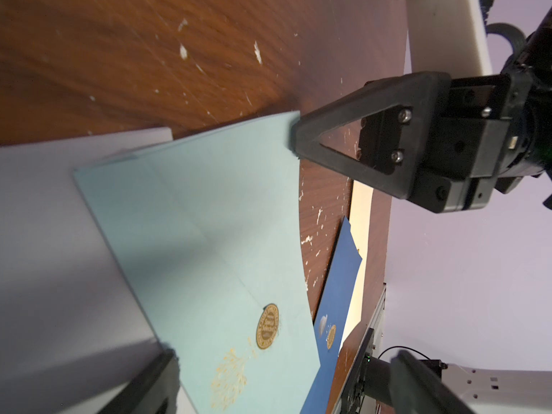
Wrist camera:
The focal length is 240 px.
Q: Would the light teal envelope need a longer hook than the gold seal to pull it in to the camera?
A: no
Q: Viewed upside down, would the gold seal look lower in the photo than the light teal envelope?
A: no
